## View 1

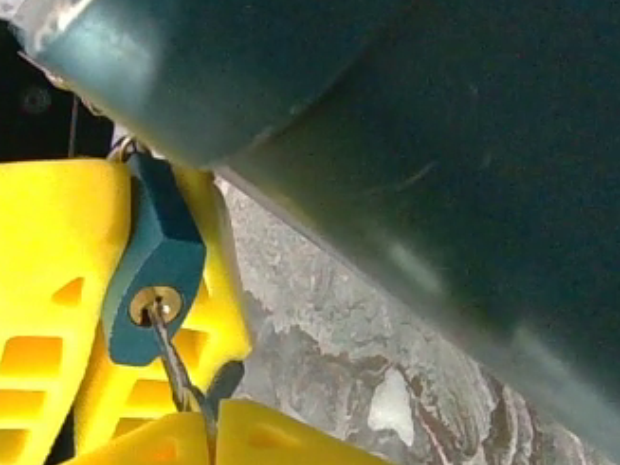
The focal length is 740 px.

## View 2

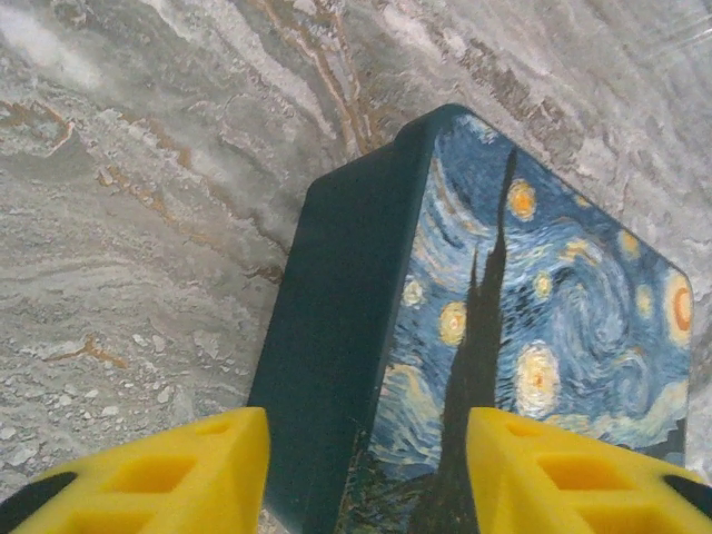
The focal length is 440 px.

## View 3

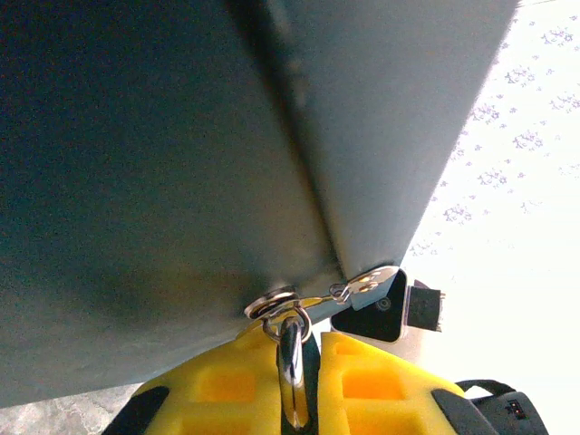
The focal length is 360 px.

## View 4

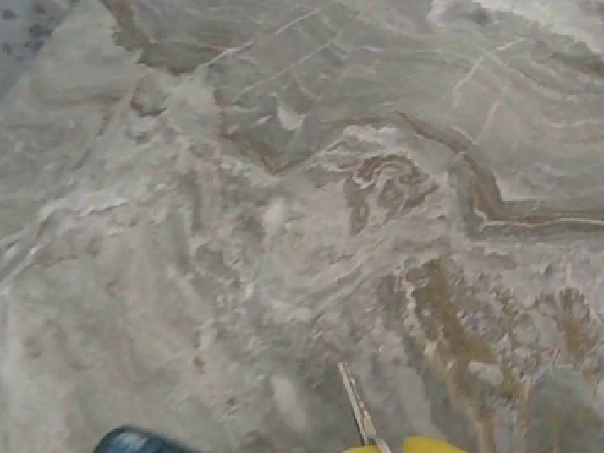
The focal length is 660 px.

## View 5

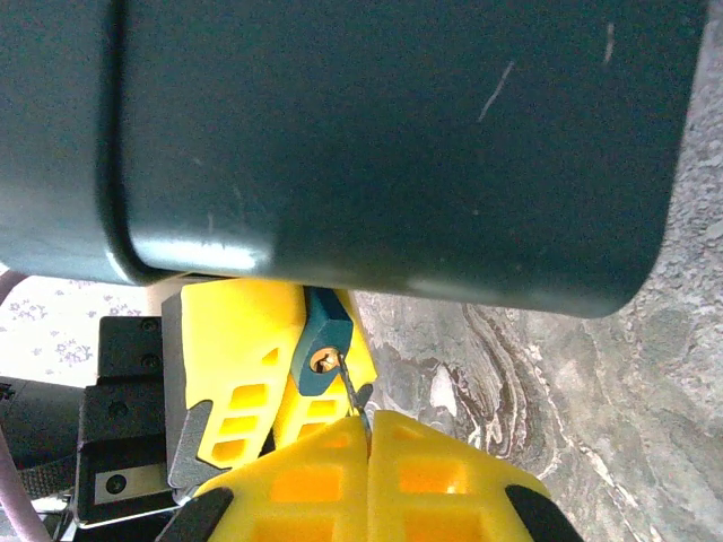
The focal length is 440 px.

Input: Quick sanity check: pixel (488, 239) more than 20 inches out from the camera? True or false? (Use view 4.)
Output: False
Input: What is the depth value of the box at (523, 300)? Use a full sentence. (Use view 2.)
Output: The camera depth at the box at (523, 300) is 5.2 inches.
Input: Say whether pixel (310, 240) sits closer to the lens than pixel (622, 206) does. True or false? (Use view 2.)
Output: True
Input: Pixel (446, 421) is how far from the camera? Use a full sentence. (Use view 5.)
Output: The range from the camera to pixel (446, 421) is 6.7 inches.
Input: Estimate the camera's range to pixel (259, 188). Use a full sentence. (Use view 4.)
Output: The camera is separated from pixel (259, 188) by 15.6 inches.
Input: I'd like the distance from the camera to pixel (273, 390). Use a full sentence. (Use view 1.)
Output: The camera depth at pixel (273, 390) is 10.7 inches.
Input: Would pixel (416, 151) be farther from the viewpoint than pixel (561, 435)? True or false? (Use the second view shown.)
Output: True
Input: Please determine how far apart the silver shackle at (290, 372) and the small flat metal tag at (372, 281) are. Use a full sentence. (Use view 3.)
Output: The silver shackle at (290, 372) and the small flat metal tag at (372, 281) are 2.2 inches apart.
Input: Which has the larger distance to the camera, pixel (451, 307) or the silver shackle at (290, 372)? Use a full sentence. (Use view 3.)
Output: Measured from the camera, the farther of pixel (451, 307) and the silver shackle at (290, 372) is pixel (451, 307).
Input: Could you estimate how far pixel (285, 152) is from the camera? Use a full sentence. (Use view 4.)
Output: Seen from the camera, pixel (285, 152) lies at a depth of 15.7 inches.
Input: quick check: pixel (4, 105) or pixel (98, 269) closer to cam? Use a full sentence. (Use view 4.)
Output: Between pixel (4, 105) and pixel (98, 269), the one that comes first in depth is pixel (98, 269).
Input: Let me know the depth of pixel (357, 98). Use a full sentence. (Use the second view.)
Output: Measured from the camera, pixel (357, 98) is 7.7 inches away.
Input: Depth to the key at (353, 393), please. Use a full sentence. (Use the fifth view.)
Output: The z-distance from the camera to the key at (353, 393) is 4.2 inches.
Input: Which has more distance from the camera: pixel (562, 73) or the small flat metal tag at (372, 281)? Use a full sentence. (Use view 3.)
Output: Comparing pixel (562, 73) and the small flat metal tag at (372, 281), the more distant object is pixel (562, 73).
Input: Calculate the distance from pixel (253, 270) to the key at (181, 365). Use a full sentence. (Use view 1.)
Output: The distance from pixel (253, 270) to the key at (181, 365) is 8.1 inches.
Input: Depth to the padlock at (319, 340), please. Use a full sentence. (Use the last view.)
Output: Looking through the camera, the padlock at (319, 340) is about 4.1 inches away.
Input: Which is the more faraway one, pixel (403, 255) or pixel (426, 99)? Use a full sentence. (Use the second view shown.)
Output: Comparing how far pixel (403, 255) and pixel (426, 99) are from the camera, the farther is pixel (426, 99).
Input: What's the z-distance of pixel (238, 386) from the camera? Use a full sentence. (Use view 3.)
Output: Pixel (238, 386) appears at a camera distance of 2.8 inches.
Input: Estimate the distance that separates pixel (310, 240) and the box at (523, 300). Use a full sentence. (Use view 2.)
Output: distance from pixel (310, 240) to the box at (523, 300) is roughly 2.9 inches
